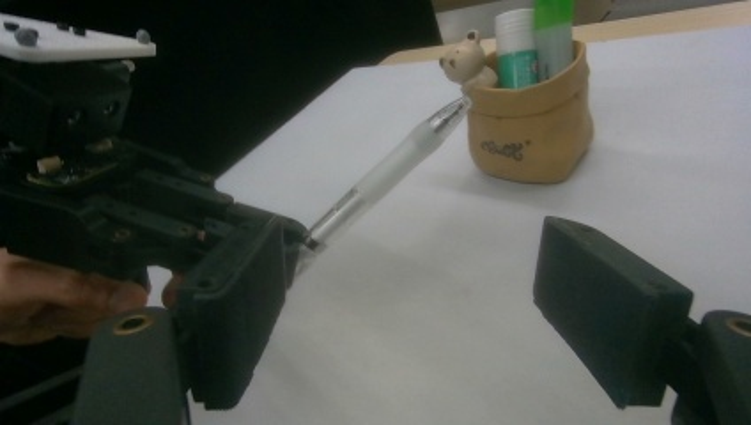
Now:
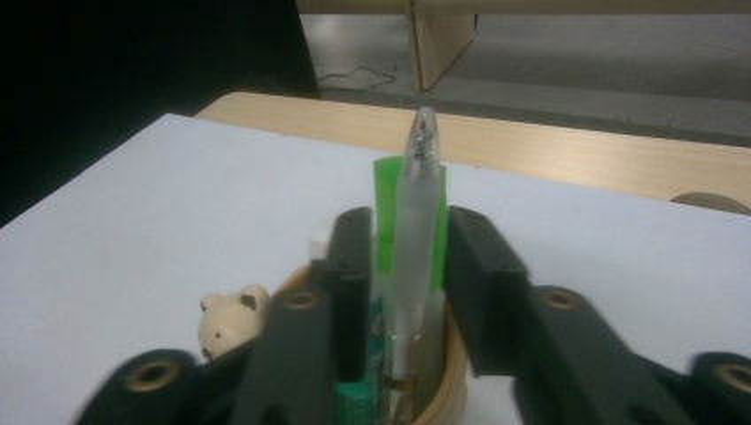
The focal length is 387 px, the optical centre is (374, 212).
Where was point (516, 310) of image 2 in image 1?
on the gripper
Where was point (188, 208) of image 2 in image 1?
[384, 106]
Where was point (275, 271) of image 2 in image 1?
hidden
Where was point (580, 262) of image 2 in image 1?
[690, 71]
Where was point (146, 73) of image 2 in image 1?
[317, 68]
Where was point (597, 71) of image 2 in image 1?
out of view
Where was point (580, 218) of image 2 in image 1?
[694, 49]
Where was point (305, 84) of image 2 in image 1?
hidden
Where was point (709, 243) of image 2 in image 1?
out of view
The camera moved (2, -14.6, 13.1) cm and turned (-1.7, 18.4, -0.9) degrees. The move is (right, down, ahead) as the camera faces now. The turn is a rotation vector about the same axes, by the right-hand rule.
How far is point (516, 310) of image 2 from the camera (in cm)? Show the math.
Same point in image 1: it moves with the camera, so can't triangulate
Depth by eye ≈ 7.4 cm
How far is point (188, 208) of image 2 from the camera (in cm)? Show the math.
Same point in image 1: (384, 106)
Lens distortion: small
Without the rotation = (384, 106) rotated by (1.7, -18.4, 0.9) degrees = (258, 88)
Parallax in y = 88 - 208 = -120 px
Pixels from centre = 88 - 212 = -124 px
Depth = (focal length × move down - pixels from centre × move ahead) / parallax = (387 × (-14.6) - (-124) × 13.1) / (-120) = (-5650.2 - (-1624.4)) / (-120) = -4025.8 / (-120) = 33.5 cm
